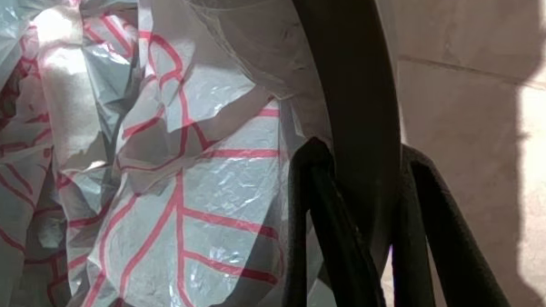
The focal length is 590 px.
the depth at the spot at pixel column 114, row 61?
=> 26.6 cm
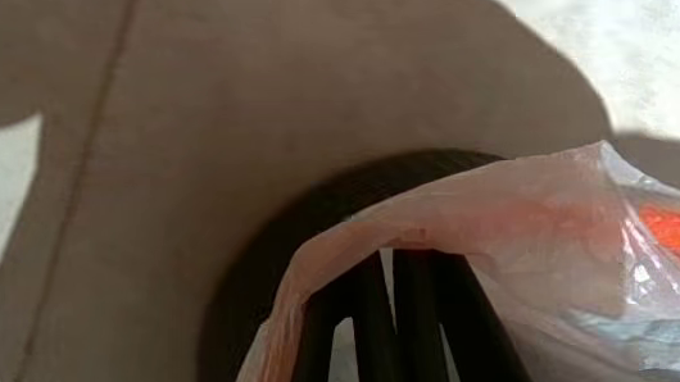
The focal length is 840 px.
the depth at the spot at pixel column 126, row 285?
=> 34.1 cm
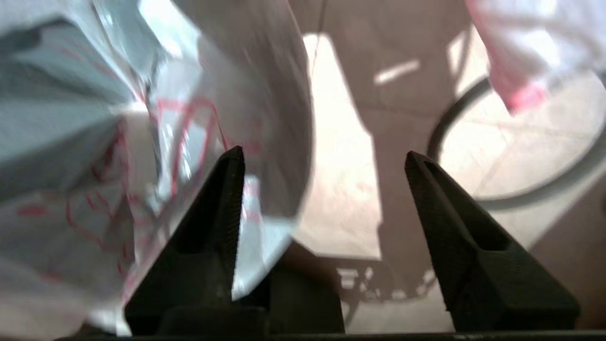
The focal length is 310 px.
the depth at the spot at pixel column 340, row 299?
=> 67.5 cm
